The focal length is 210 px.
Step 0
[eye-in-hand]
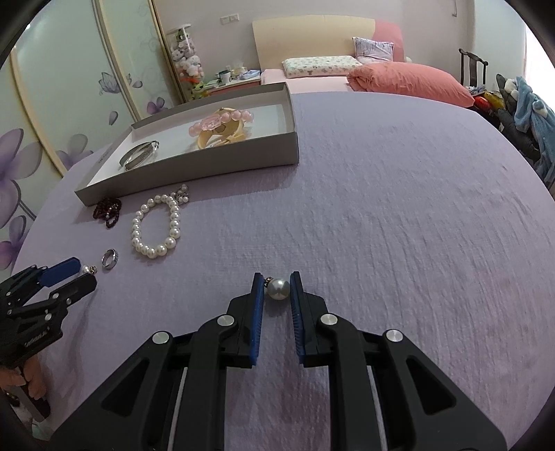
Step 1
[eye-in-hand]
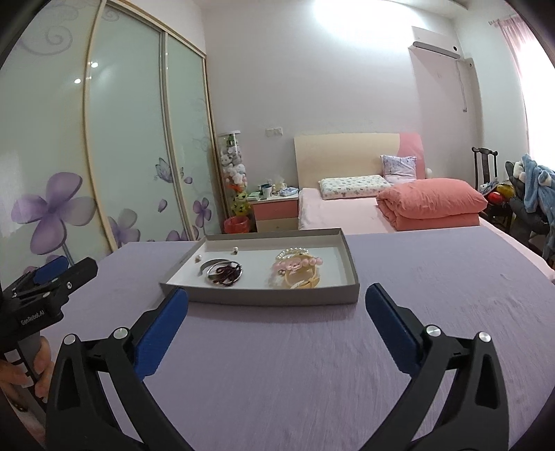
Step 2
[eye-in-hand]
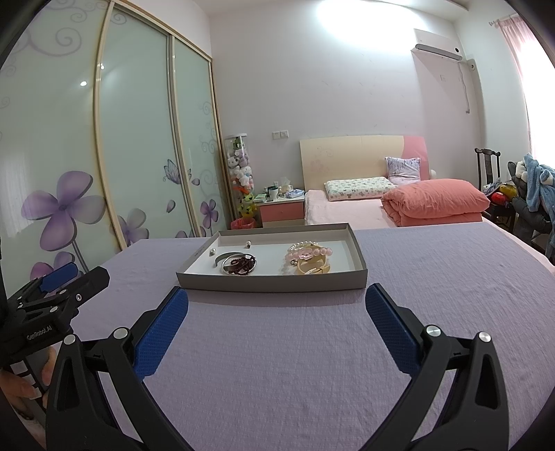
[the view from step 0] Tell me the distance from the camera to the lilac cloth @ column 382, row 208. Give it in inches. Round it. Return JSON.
{"result_in": 6}
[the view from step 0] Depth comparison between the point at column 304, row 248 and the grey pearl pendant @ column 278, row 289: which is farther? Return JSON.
{"result": "point at column 304, row 248"}
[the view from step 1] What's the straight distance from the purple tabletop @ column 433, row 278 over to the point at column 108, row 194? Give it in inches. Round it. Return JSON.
{"result_in": 53}
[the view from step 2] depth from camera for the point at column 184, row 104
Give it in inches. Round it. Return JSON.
{"result_in": 61}
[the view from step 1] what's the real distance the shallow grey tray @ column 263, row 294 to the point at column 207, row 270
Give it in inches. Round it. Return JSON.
{"result_in": 6}
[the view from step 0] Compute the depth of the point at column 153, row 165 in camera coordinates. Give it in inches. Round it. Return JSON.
{"result_in": 8}
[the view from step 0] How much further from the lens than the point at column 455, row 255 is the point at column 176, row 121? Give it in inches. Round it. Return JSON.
{"result_in": 9}
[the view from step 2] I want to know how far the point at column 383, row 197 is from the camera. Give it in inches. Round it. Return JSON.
{"result_in": 60}
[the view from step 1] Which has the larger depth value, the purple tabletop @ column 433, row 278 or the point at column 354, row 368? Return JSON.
{"result": "purple tabletop @ column 433, row 278"}
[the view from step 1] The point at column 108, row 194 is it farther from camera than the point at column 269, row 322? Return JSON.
{"result": true}
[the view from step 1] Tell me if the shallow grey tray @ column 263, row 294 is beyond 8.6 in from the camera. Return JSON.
{"result": true}
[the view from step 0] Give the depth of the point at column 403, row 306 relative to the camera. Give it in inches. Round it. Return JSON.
{"result_in": 4}
